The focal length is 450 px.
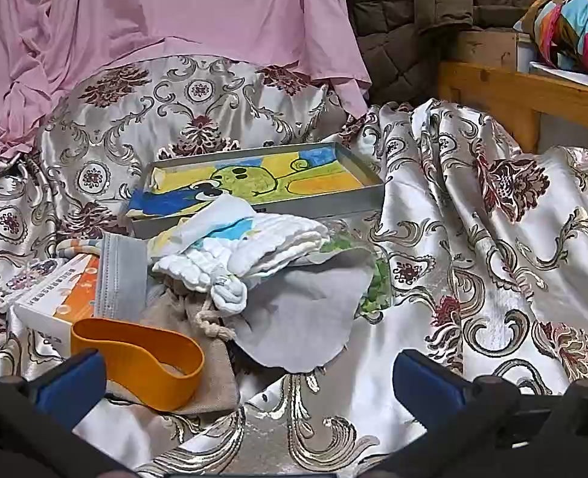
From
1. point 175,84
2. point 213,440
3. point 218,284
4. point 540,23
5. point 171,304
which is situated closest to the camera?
point 213,440

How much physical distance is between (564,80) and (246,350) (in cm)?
59.7

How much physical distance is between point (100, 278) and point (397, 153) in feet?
1.633

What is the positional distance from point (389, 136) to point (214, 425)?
0.617 meters

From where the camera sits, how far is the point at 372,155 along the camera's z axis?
873 millimetres

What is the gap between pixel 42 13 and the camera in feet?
3.474

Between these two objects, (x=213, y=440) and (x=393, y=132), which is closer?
(x=213, y=440)

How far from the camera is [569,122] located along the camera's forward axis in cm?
56.3

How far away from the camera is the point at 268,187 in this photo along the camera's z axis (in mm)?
727

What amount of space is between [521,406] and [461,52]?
91.9 cm

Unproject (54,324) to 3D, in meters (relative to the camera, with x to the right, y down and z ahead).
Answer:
(-0.207, 0.075, 0.345)

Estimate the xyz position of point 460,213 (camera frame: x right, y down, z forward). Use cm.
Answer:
(19.3, -3.0, 49.4)

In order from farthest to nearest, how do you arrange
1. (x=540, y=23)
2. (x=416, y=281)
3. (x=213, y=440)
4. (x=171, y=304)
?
(x=540, y=23), (x=416, y=281), (x=171, y=304), (x=213, y=440)

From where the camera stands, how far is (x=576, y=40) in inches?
21.05

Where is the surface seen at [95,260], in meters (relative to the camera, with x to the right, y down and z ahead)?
(-0.213, 0.023, 0.449)

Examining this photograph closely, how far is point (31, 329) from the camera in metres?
0.331

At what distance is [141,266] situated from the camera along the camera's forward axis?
15.26 inches

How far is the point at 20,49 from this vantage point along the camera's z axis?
1.078 metres

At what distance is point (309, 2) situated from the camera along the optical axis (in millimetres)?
937

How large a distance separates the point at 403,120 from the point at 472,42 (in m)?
0.246

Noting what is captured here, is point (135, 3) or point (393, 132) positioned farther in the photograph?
point (135, 3)

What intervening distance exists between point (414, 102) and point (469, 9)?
262 mm

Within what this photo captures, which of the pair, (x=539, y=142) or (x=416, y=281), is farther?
(x=539, y=142)
